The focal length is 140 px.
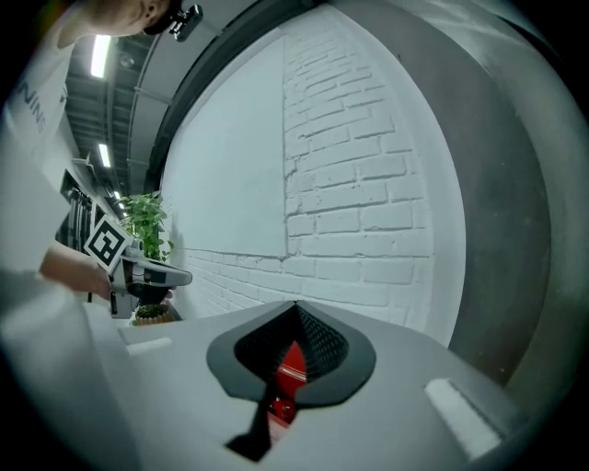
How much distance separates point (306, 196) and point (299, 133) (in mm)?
227

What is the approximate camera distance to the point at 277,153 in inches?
17.70

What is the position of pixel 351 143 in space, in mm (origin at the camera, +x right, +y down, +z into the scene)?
(151, -248, 322)

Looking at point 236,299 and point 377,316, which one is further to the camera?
point 236,299

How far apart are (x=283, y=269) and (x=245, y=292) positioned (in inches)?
9.75

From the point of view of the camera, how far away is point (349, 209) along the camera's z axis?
335 mm

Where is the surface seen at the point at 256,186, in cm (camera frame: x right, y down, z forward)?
(-14.8, -18.4, 50.3)

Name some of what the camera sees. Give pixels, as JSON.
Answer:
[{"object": "plant", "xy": [146, 220]}]

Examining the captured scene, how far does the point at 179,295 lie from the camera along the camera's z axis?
3.920 feet

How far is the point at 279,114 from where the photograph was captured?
1.485 feet

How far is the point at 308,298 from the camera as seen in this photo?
1.280 ft

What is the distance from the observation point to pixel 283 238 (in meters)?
0.432

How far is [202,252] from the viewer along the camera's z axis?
2.563ft

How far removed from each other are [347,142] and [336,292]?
0.411 m

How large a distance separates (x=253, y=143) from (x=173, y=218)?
1373mm

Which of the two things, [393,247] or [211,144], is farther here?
[211,144]

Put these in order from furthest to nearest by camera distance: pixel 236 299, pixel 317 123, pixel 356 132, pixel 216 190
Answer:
pixel 216 190
pixel 236 299
pixel 317 123
pixel 356 132

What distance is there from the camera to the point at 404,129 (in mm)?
244
